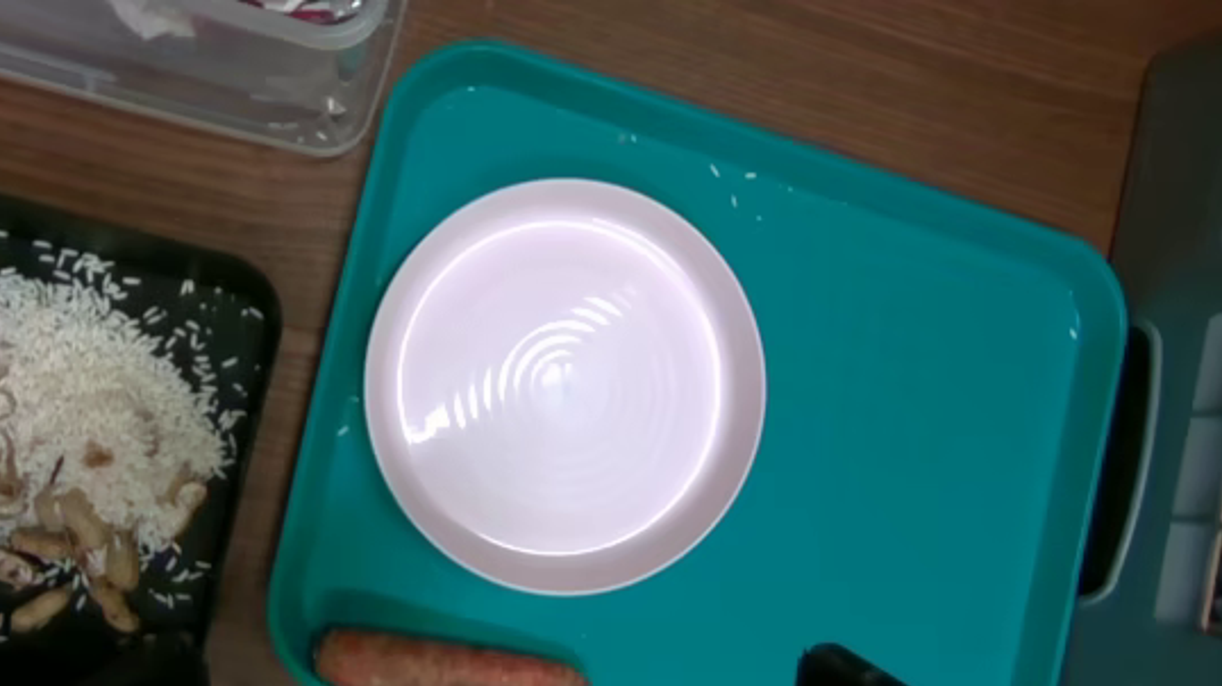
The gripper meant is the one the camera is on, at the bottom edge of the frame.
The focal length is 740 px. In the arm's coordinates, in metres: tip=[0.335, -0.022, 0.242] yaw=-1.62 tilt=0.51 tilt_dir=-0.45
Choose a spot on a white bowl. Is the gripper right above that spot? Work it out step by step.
White bowl: pixel (564, 355)
Going straight down, the gripper lands at: (389, 491)
Gap right in the picture ≈ 0.082 m
Gap up in the picture ≈ 0.062 m
Picture right, in the arm's axes = (cos(yaw), sin(yaw)) = (cos(-1.62), sin(-1.62)) = (-0.049, -0.999)
Picture up, in the arm's axes = (-sin(yaw), cos(yaw)) = (0.999, -0.049)
Move = gap right · picture right + gap up · picture up = 0.082 · (-0.049, -0.999) + 0.062 · (0.999, -0.049) = (0.058, -0.085) m
Target = tip + move = (0.335, -0.022) + (0.058, -0.085) = (0.393, -0.107) m
Length of the move = √(0.058² + (-0.085)²) = 0.103 m
Lined up (within 0.02 m)? 0.103 ≥ 0.02, so no
